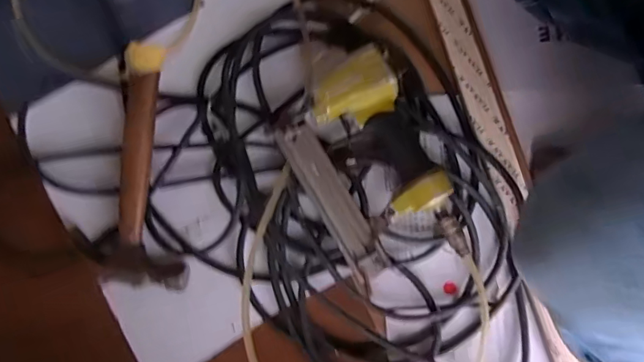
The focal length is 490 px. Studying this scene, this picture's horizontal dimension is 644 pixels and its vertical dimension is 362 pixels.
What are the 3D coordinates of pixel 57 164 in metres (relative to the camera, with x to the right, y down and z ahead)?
(-0.336, -0.021, 0.624)

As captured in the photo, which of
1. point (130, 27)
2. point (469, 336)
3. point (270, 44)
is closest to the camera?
point (469, 336)

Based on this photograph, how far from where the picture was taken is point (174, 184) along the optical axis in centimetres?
61.8

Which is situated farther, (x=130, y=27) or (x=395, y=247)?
(x=130, y=27)

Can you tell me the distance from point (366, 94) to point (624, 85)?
1.136 feet

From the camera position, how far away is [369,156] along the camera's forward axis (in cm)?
60.8

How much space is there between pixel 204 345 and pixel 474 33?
526 millimetres

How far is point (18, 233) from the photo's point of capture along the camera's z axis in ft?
2.117

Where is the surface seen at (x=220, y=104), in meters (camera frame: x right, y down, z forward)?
(-0.133, -0.099, 0.640)

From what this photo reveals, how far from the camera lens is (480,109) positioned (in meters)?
0.624

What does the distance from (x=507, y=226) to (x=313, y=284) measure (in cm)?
24.4

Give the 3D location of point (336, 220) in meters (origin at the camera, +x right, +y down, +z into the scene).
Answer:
(0.017, 0.045, 0.559)

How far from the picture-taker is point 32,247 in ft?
2.112

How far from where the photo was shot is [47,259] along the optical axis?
2.104ft

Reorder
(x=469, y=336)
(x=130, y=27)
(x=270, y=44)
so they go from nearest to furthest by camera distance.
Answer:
(x=469, y=336) < (x=270, y=44) < (x=130, y=27)

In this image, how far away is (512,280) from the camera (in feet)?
1.918

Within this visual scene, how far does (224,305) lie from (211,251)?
0.240 ft

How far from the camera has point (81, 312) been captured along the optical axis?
0.646m

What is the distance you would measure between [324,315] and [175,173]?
0.256 m

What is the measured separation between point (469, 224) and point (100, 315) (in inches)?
19.32

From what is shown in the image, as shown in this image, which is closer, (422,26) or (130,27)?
(422,26)

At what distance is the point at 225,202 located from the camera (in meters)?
0.628
